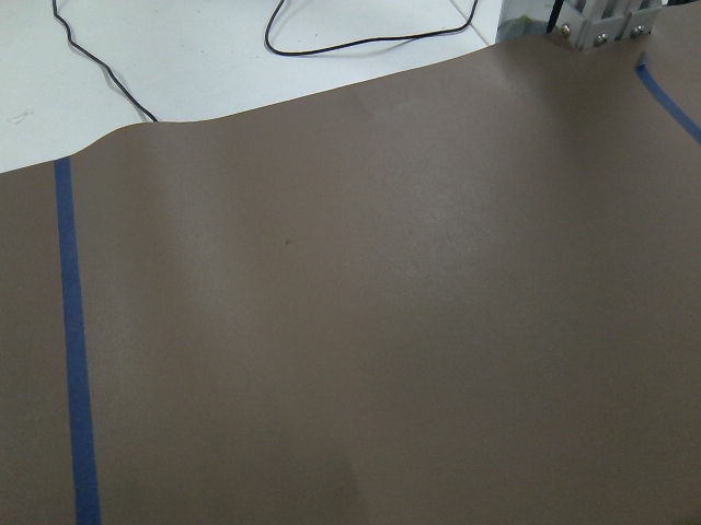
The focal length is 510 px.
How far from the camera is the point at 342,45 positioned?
1.851 feet

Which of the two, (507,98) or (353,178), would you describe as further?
(507,98)

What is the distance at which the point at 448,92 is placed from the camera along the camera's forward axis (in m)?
0.359

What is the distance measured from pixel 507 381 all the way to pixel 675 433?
0.077 meters

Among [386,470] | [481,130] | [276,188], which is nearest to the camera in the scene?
[386,470]

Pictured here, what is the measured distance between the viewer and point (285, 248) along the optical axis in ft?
0.955

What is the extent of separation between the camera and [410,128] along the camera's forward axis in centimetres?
34.1

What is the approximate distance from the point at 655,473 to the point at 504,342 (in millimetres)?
84

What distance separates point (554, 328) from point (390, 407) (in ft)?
0.310

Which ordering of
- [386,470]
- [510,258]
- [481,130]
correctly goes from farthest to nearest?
[481,130] > [510,258] > [386,470]

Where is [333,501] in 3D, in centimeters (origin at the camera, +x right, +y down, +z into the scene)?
(-0.8, 10.2, 22.0)

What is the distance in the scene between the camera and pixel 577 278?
0.277 meters

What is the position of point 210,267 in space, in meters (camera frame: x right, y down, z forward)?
(-0.078, 0.001, 0.285)

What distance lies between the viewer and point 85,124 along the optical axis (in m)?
0.502

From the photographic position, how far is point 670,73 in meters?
0.365

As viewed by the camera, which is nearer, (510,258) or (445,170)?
(510,258)

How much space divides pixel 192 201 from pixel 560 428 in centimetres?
23.7

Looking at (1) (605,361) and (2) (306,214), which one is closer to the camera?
(1) (605,361)

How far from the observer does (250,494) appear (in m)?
0.222

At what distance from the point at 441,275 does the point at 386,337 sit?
0.161 ft

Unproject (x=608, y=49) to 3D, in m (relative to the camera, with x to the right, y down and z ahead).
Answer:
(0.192, -0.161, 0.379)

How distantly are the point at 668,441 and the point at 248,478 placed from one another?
191 mm

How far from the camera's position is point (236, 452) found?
0.232 meters
